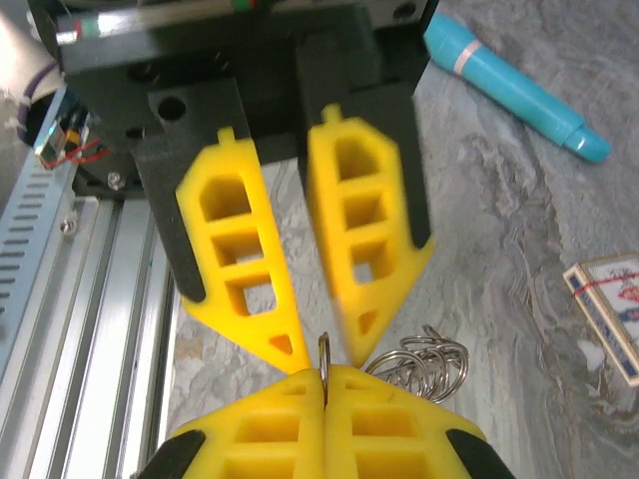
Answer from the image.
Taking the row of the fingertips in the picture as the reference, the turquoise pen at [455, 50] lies above it.
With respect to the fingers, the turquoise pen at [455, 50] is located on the right.
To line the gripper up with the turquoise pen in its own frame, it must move 0.079 m up.
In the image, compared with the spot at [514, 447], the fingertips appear higher.
